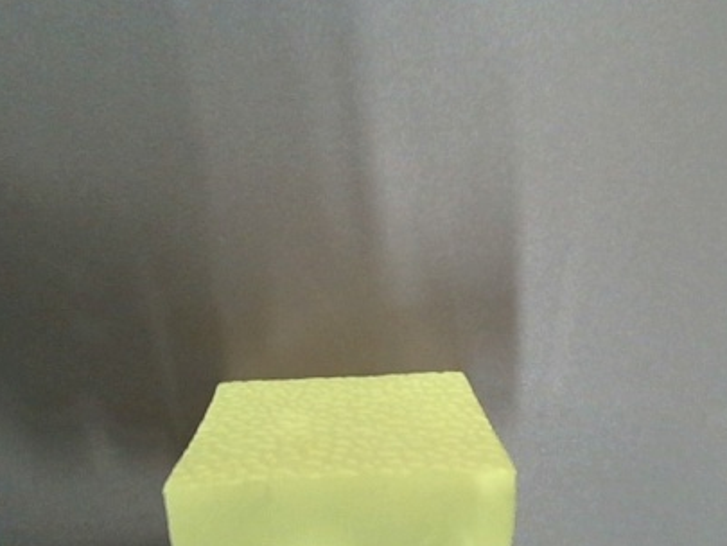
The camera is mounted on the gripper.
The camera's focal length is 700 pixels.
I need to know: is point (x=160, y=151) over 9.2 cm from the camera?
yep
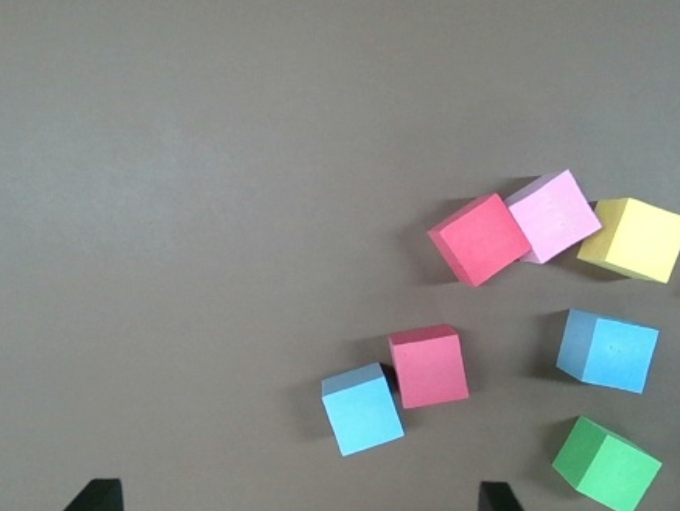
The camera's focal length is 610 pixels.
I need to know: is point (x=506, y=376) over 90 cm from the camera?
nope
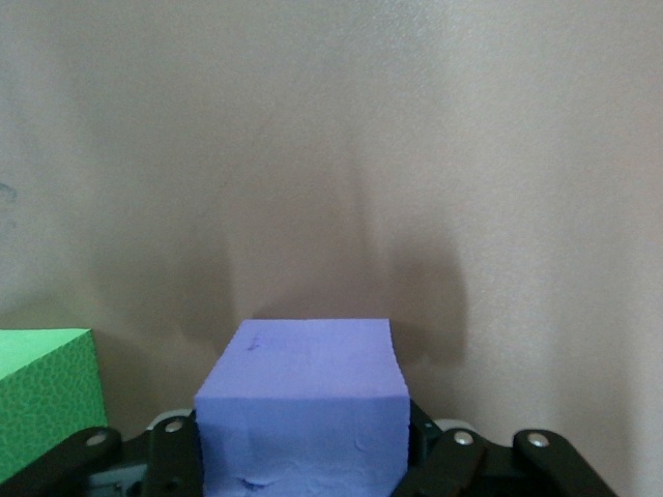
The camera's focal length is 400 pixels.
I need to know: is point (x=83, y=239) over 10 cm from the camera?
yep
